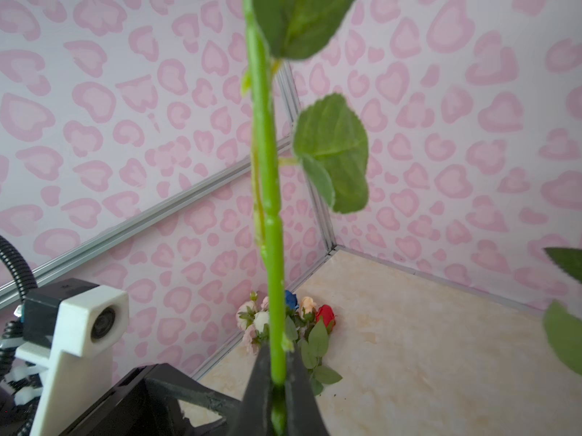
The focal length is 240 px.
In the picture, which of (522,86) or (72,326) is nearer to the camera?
(72,326)

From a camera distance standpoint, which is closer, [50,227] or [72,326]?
[72,326]

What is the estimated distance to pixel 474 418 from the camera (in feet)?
1.31

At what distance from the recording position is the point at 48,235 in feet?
1.49

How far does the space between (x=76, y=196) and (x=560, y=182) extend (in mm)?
873

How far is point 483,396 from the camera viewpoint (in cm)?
42.0

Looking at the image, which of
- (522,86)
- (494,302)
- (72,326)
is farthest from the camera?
(494,302)

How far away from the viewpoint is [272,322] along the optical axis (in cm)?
6.4

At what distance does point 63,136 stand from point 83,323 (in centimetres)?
50.4

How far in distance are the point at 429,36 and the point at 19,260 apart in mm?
623

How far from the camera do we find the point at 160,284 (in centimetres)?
59.9

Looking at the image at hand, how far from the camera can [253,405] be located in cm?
6.4

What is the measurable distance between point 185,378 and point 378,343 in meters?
0.48

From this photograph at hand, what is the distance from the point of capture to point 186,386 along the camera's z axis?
0.17 metres

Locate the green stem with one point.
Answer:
(268, 189)

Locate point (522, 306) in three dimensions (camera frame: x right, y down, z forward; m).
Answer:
(0.478, 0.172, 0.534)

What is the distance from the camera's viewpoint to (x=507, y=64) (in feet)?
1.32

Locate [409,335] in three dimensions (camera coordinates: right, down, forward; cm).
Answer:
(25.3, 23.9, 54.1)
